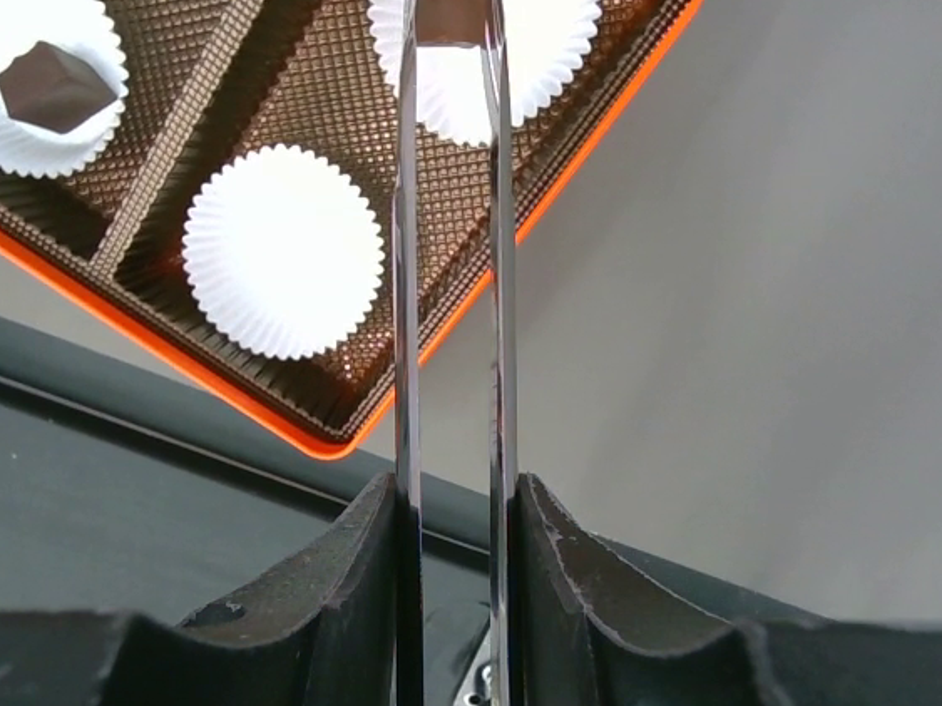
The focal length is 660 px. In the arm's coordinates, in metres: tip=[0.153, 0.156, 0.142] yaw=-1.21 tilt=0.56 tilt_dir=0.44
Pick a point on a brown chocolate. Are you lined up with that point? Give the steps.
Brown chocolate: at (51, 89)
Spot straight below the gripper: (479, 345)
Offset right in the image ≈ -0.146 m
Offset up in the image ≈ 0.095 m
Image right, in the arm's axes = (cos(yaw), sin(yaw)) = (cos(-1.21), sin(-1.21)) = (0.353, -0.936)
Image up, in the arm's axes = (-sin(yaw), cos(yaw)) = (0.936, 0.353)
Move = offset right × image right + offset up × image up = -0.146 × (0.353, -0.936) + 0.095 × (0.936, 0.353) = (0.037, 0.170) m
Target = tip + move = (0.153, 0.156) + (0.037, 0.170) = (0.190, 0.326) m
Length of the move = √(0.037² + 0.170²) = 0.174 m
Lined up (within 0.02 m)? 0.174 ≥ 0.02, so no
